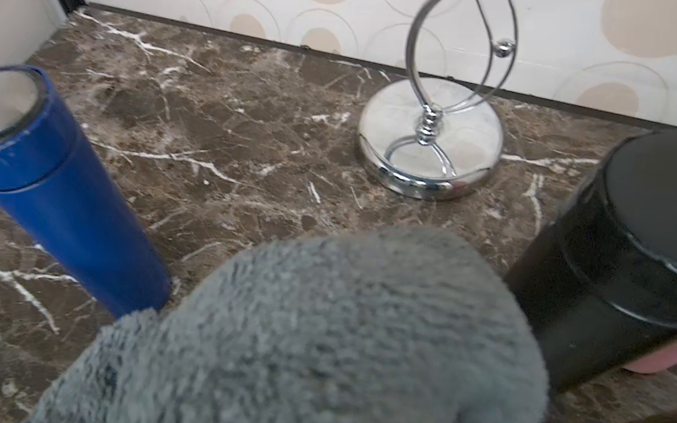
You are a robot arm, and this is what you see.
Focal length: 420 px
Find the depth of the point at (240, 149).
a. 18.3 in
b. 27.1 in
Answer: a. 18.3 in
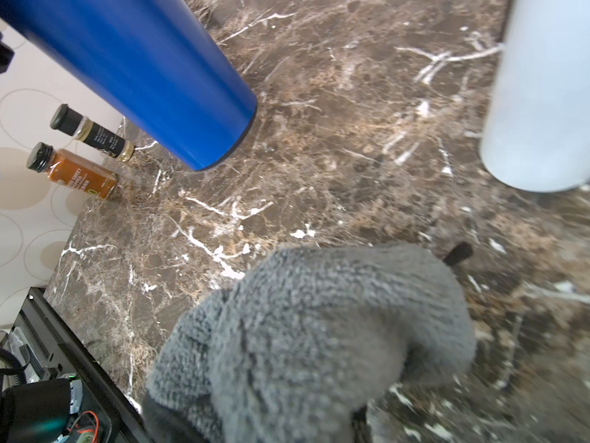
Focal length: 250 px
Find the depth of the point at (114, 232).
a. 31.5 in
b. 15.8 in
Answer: b. 15.8 in
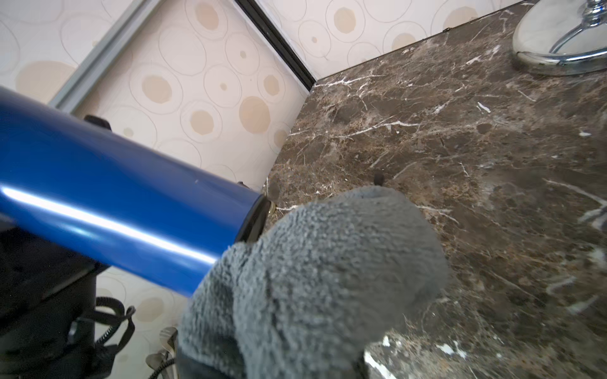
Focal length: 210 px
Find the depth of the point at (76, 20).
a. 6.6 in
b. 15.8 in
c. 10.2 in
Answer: b. 15.8 in
